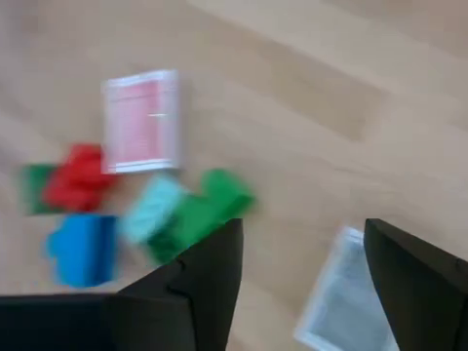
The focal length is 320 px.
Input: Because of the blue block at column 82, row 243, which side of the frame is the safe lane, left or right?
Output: right
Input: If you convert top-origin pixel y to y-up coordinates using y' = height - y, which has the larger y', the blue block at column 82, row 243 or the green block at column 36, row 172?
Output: the green block
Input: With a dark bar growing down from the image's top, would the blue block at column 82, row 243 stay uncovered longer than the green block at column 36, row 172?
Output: yes
